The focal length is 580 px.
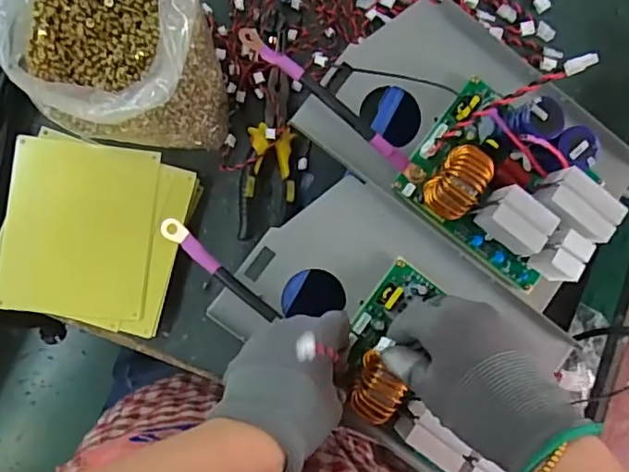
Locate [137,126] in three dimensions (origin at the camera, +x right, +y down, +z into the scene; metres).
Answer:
(-0.141, -0.087, 0.459)

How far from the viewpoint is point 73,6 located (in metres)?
0.454

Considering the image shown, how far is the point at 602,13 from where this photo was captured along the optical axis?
1.986ft

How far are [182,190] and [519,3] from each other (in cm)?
39.2

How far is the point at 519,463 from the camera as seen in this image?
308mm

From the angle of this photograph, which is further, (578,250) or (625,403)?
(625,403)

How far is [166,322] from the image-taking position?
1.784 feet

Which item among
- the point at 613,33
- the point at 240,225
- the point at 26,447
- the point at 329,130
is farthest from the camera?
the point at 26,447

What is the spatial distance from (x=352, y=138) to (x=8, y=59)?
263mm

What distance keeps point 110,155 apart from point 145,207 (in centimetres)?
5.6

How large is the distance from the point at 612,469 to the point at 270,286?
27.2cm

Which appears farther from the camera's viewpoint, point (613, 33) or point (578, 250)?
point (613, 33)

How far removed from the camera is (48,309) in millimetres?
506

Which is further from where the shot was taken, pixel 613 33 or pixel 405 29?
pixel 613 33

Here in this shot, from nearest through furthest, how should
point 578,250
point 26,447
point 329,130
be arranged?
1. point 578,250
2. point 329,130
3. point 26,447

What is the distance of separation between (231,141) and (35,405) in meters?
0.928

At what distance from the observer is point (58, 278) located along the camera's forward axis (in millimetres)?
510

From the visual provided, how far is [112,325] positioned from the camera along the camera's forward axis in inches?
20.32

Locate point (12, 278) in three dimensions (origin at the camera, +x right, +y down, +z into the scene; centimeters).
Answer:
(-26.5, 3.7, 50.4)

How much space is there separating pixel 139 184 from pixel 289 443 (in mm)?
285

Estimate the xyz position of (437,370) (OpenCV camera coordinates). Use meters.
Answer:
(0.074, 0.081, 0.348)

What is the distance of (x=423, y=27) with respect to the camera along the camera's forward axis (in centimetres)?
49.9

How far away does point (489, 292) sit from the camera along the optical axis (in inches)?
19.24
